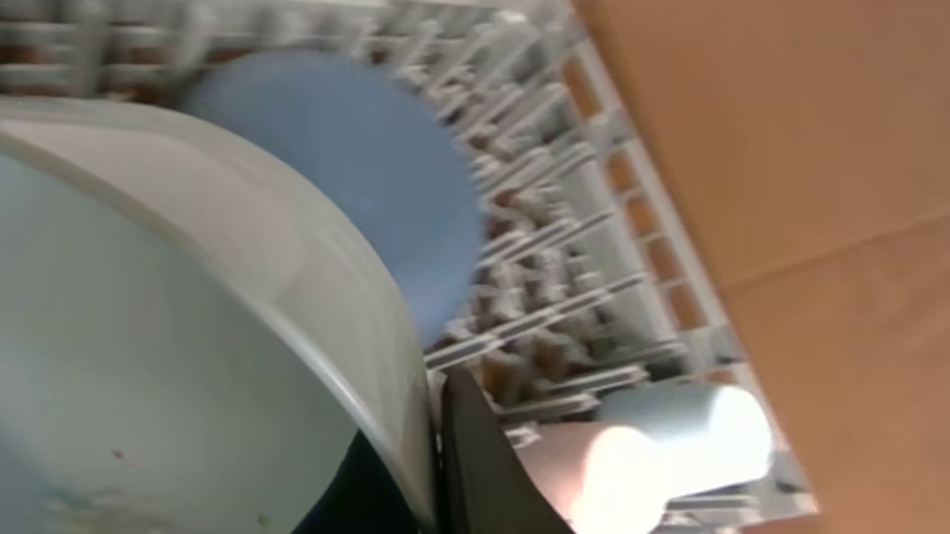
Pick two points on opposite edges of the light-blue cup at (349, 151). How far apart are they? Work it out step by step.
Real size ≈ 17.1 cm
Endpoints: (251, 56), (472, 272)
Size in the image = √((472 - 251)² + (272 - 56)²) = 309 px
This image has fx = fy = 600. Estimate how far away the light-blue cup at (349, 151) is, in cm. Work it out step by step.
Depth = focal length × real size / size in the image = 600 × 17.1 / 309 = 33.2 cm
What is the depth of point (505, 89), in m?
0.54
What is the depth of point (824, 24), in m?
0.56
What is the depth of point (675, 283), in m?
0.47
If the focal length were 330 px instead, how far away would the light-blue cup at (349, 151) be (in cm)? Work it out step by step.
Depth = focal length × real size / size in the image = 330 × 17.1 / 309 = 18.3 cm
